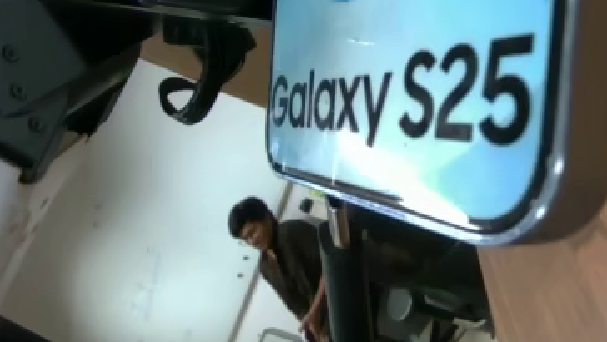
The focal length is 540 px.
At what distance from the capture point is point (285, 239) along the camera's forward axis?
2.619 meters

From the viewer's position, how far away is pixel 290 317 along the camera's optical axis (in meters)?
3.108

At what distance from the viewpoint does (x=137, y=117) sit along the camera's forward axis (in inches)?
120.93

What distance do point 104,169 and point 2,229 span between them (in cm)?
303.8

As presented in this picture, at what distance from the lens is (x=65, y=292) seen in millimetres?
3285

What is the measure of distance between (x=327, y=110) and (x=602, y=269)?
0.443m

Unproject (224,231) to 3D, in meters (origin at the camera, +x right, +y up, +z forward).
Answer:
(-0.433, -0.335, 3.087)

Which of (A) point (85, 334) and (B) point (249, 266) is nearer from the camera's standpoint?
(B) point (249, 266)

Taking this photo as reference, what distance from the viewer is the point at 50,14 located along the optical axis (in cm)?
19.9

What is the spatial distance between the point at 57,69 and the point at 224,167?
112.00 inches

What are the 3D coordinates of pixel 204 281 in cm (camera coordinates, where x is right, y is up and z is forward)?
(-55.5, -62.6, 315.3)

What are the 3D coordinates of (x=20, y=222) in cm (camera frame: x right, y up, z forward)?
(-13.3, -2.4, 26.9)

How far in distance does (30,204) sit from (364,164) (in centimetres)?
24.3

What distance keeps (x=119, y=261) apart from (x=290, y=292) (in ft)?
3.803

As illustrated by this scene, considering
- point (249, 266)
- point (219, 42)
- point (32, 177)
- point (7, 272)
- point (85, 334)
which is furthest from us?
point (85, 334)

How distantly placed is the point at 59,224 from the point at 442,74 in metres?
3.478

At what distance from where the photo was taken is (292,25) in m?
0.089

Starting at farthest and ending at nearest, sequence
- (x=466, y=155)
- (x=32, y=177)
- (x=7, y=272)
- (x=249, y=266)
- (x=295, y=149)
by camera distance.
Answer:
(x=249, y=266) → (x=7, y=272) → (x=32, y=177) → (x=295, y=149) → (x=466, y=155)

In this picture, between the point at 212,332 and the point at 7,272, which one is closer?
the point at 7,272

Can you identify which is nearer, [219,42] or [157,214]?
[219,42]

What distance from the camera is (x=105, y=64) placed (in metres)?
0.223

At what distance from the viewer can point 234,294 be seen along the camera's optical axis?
3.137 m

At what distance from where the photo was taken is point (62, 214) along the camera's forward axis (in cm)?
320.8
